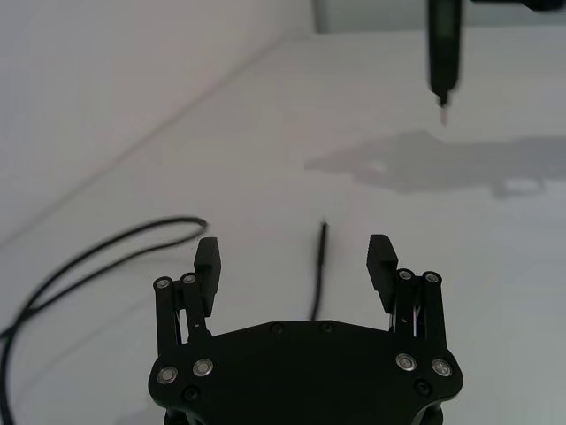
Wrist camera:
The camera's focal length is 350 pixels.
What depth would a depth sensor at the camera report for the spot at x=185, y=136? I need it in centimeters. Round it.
50 centimetres
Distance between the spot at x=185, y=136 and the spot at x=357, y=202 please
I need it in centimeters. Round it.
30 centimetres
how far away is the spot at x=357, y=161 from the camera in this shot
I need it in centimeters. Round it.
36 centimetres
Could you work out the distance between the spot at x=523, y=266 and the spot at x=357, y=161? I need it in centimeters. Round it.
18 centimetres
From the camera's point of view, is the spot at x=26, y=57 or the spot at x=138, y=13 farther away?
The spot at x=138, y=13
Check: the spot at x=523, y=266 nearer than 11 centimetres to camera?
Nope
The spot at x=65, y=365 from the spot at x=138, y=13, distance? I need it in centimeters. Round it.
45 centimetres
